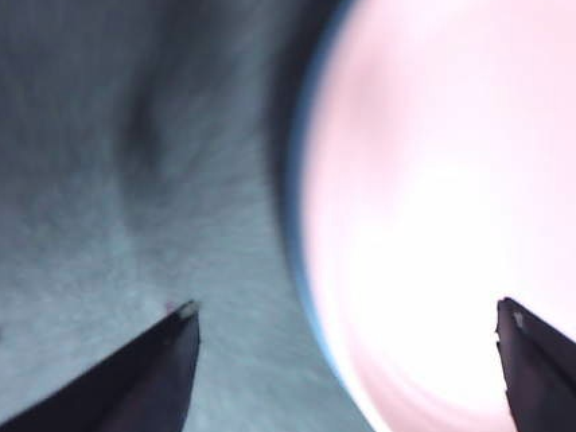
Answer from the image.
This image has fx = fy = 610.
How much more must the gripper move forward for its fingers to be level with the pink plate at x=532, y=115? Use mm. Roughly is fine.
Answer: 108 millimetres
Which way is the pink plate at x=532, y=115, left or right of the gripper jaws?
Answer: right
